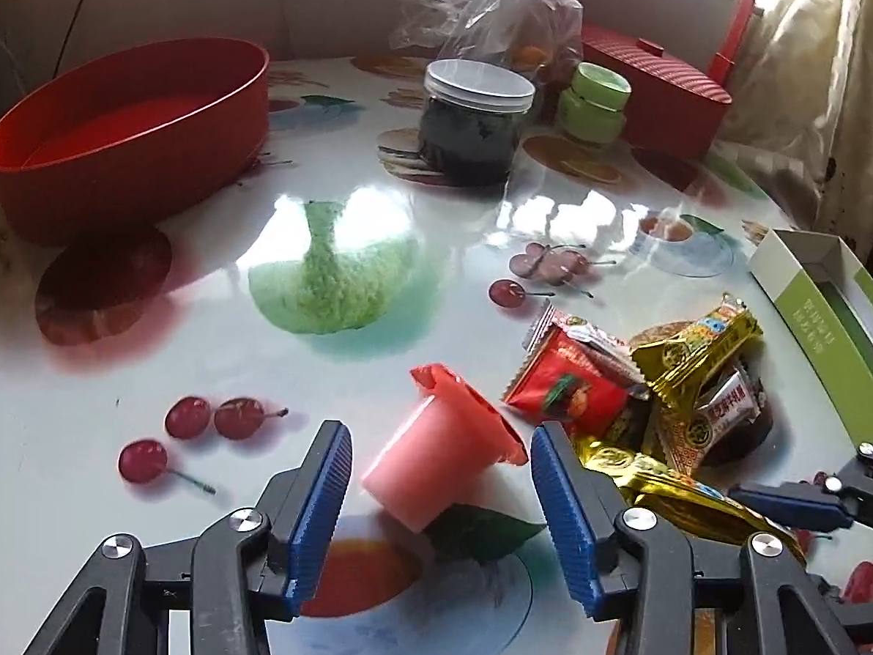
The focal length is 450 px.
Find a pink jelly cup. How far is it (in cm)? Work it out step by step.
Location: (432, 456)
Opposite edges: (374, 498), (486, 400)
Size in the image = sqrt((486 - 374)^2 + (498 - 400)^2) = 149 px
Physical size ≈ 4.3 cm
Depth = focal length * physical size / size in the image = 450 * 4.3 / 149 = 13.0 cm
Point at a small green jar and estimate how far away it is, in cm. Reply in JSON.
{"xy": [595, 97], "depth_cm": 31.3}
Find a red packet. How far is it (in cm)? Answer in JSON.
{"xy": [565, 383], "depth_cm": 16.5}
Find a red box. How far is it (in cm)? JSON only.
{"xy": [652, 75], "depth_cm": 32.9}
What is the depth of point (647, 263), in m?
0.252
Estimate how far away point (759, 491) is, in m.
0.135
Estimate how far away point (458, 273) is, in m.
0.218
